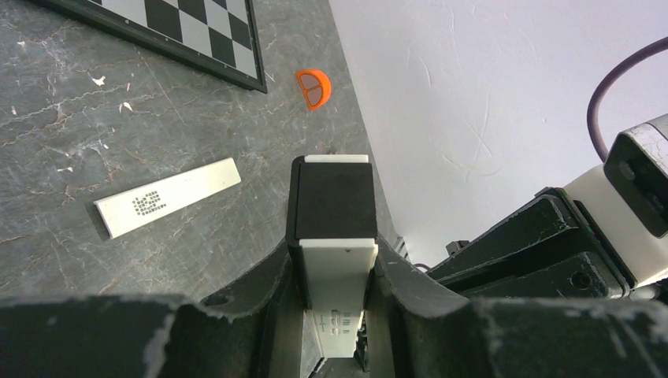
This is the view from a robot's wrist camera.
**Which of the spot at pixel (587, 265) or the spot at pixel (261, 193) is the shorter distance from the camera?
A: the spot at pixel (261, 193) B: the spot at pixel (587, 265)**
B

**Work out which of the spot at pixel (102, 268) and the spot at pixel (242, 36) is closer to the camera.
A: the spot at pixel (242, 36) B: the spot at pixel (102, 268)**
B

**Estimate depth: the spot at pixel (276, 304).
A: 11.7 cm B: 18.9 cm C: 7.2 cm**
C

